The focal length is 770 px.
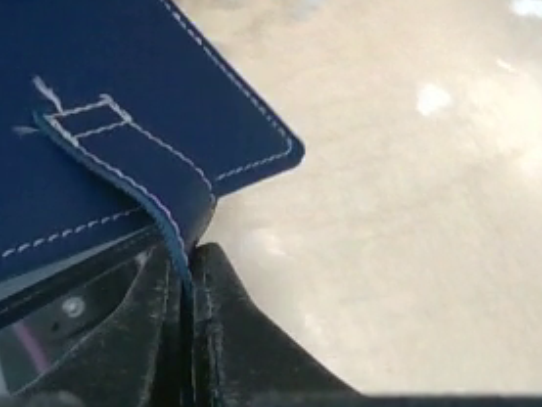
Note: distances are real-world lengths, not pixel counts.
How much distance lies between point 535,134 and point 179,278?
327 millimetres

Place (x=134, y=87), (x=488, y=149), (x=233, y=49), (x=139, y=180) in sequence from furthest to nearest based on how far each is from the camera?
(x=233, y=49)
(x=488, y=149)
(x=134, y=87)
(x=139, y=180)

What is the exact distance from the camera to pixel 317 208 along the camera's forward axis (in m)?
0.46

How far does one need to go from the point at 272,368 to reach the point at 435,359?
1.115ft

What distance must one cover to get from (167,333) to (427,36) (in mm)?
378

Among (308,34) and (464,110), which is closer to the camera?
(464,110)

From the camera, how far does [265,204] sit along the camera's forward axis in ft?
1.55

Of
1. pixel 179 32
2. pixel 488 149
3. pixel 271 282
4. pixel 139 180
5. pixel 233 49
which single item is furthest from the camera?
pixel 233 49

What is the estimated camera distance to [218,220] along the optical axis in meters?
0.49

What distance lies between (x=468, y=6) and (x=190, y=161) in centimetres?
33.3

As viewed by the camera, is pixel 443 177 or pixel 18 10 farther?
pixel 443 177

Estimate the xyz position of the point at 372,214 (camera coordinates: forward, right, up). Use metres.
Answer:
(0.440, 0.056, -0.006)

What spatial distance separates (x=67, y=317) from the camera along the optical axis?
51.3 centimetres

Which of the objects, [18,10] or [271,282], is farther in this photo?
[271,282]

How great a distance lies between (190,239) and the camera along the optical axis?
0.423 ft

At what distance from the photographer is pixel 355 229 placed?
0.44 meters

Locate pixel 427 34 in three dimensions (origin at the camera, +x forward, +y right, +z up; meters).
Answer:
(0.445, 0.088, 0.097)

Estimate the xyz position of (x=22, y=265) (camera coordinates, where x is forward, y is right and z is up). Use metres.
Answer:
(0.111, -0.037, -0.009)

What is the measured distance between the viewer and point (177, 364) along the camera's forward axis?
88 millimetres

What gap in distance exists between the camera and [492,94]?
1.384 ft

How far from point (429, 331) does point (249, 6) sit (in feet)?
0.78

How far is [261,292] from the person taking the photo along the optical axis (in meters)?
0.46

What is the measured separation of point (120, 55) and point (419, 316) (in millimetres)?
297
